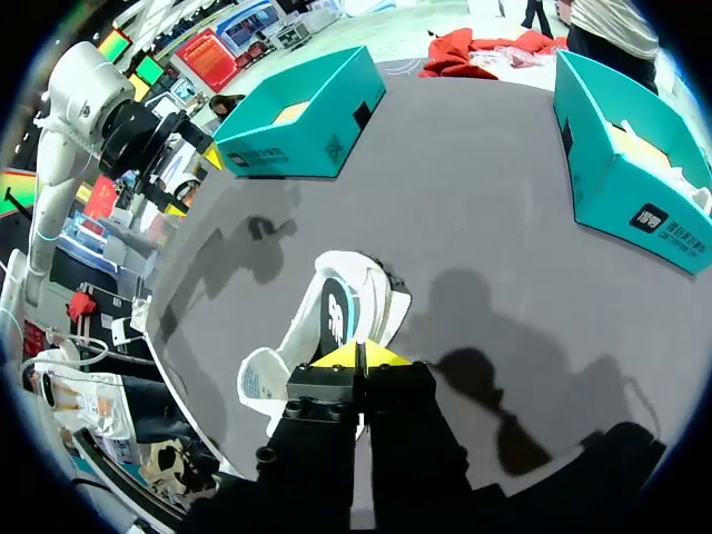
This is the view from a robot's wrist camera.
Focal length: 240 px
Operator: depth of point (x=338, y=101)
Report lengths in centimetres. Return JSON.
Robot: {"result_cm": 35.3}
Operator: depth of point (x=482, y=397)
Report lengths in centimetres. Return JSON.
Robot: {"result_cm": 20.5}
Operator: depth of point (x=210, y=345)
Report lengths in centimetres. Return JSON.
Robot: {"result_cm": 39.0}
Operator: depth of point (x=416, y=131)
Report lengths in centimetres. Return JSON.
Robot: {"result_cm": 38.3}
